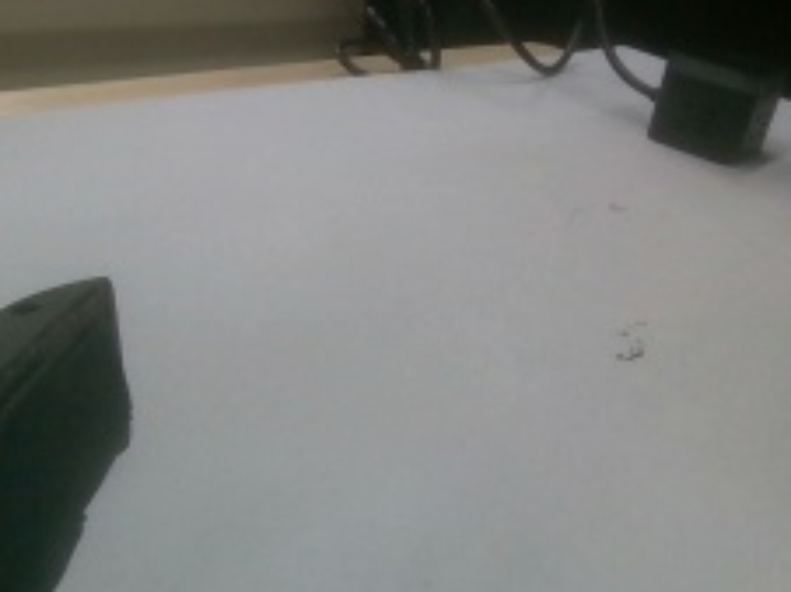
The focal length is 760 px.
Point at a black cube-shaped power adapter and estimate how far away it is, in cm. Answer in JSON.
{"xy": [719, 99], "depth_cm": 45.1}
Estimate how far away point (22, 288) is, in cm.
26.5
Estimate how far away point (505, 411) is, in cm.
23.9
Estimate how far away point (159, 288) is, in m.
0.276
